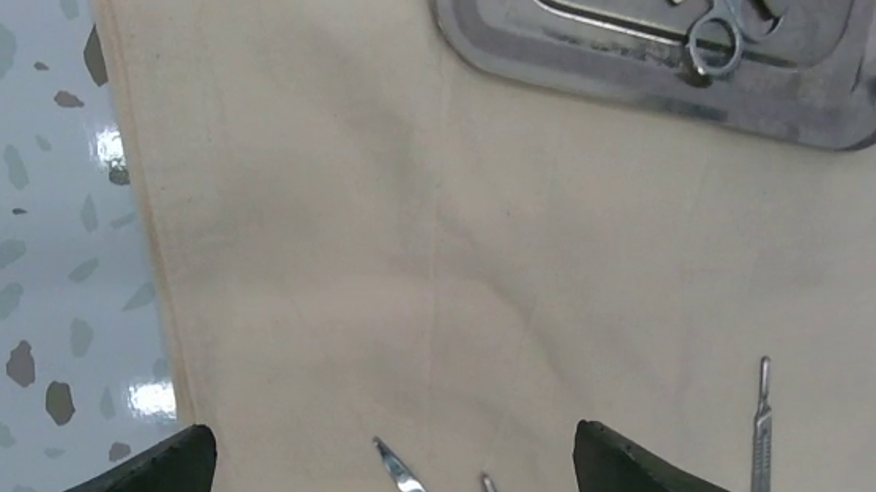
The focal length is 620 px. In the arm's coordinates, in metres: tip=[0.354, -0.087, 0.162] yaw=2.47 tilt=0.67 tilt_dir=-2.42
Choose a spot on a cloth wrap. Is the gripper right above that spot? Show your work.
Cloth wrap: pixel (309, 262)
Where the gripper would land: (363, 323)
Gap right in the image ≈ -0.024 m
Gap up in the image ≈ 0.029 m
Image right, in the arm's axes = (cos(yaw), sin(yaw)) = (cos(2.47), sin(2.47)) = (-0.783, 0.622)
Image up, in the arm's axes = (-sin(yaw), cos(yaw)) = (-0.622, -0.783)
Move = gap right * image right + gap up * image up = -0.024 * (-0.783, 0.622) + 0.029 * (-0.622, -0.783) = (0.001, -0.038) m
Goal = tip + move = (0.354, -0.087) + (0.001, -0.038) = (0.355, -0.125) m
Length of the move = sqrt(0.001^2 + (-0.038)^2) = 0.038 m
Lined up (within 0.02 m)? 0.038 >= 0.02, so no
